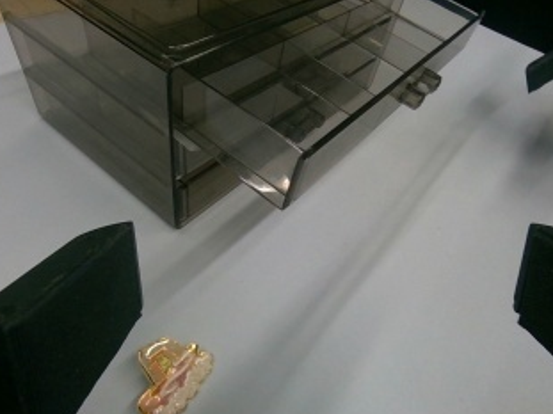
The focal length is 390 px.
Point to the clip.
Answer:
(173, 379)

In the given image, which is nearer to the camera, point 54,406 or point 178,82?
point 54,406

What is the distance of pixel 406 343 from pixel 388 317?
0.056 feet

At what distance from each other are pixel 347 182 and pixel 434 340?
0.122 metres

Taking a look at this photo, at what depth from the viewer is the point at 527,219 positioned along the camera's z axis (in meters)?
0.289

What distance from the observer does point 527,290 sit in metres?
0.082

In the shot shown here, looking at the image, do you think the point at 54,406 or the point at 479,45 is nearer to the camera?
the point at 54,406

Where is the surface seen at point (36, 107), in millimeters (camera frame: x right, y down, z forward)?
(-158, -66, 261)

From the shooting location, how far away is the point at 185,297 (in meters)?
0.207

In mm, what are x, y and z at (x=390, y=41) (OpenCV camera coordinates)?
(94, -136, 313)

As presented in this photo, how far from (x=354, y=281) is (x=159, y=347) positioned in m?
0.115

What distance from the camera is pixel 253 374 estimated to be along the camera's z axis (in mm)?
188

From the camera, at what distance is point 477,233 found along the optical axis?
27.1 cm

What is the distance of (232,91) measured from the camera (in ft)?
0.629

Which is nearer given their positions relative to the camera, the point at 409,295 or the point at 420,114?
the point at 409,295

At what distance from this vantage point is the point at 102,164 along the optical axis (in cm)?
24.4

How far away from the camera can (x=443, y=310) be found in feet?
0.744

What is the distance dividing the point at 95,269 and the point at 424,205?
0.829 ft
